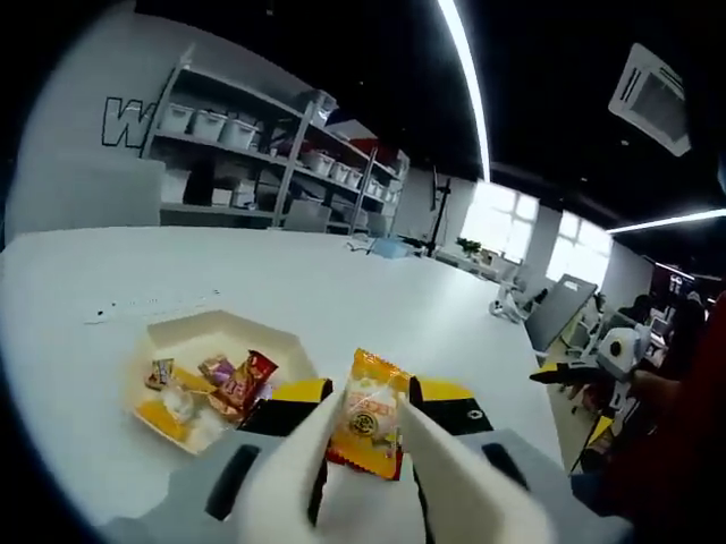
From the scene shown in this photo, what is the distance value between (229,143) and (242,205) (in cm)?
70.3

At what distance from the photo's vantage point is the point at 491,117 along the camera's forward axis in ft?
8.508

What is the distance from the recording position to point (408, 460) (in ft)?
0.561

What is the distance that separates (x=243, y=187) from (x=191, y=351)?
2301mm

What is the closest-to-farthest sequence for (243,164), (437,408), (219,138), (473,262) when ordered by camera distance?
(437,408), (219,138), (243,164), (473,262)

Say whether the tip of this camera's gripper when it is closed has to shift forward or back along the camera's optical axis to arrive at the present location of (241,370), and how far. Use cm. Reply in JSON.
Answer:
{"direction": "forward", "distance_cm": 5.3}

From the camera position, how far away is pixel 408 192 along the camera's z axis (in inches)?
216.45

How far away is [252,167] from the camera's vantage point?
2312 mm

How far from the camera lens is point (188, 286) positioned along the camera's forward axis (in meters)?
0.347

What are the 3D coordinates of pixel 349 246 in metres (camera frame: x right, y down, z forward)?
(-0.097, -0.134, 1.232)

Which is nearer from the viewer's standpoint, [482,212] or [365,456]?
[365,456]

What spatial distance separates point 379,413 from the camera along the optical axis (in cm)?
11.1

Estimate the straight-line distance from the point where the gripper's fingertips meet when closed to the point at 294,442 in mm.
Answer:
72

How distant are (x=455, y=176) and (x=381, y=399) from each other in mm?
5966

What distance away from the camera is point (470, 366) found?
37.2 centimetres

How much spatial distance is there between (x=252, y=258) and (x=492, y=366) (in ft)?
2.079

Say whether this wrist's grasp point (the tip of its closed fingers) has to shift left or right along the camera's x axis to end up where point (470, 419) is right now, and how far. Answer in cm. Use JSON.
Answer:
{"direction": "right", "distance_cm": 3.7}

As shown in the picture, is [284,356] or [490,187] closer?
[284,356]

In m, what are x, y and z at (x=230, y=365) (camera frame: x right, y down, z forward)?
(-0.140, 0.095, 0.202)

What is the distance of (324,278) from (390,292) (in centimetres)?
18.6

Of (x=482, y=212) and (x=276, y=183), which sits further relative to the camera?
(x=482, y=212)

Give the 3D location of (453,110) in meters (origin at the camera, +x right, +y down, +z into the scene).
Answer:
(1.230, -2.358, 2.747)

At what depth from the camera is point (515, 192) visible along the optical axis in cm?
457.0

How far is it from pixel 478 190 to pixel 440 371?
5609 millimetres

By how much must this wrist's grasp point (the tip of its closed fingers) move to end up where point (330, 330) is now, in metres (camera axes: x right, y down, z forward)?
(-0.060, 0.044, 0.257)

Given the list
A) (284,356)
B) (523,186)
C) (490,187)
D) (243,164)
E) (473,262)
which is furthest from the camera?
(490,187)

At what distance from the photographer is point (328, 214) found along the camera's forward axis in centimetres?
245.7
